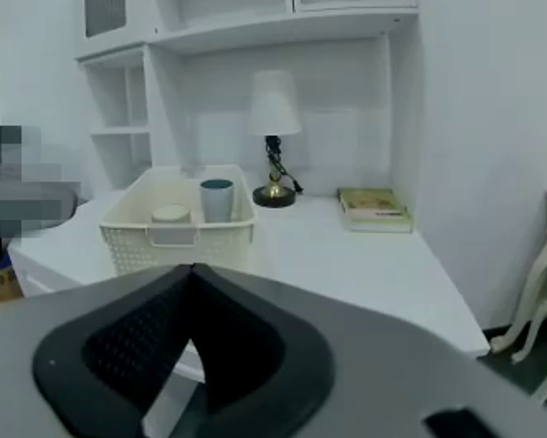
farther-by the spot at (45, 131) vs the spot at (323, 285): 18.8 inches.
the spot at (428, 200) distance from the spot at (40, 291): 38.2 inches.
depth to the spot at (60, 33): 27.2 inches.
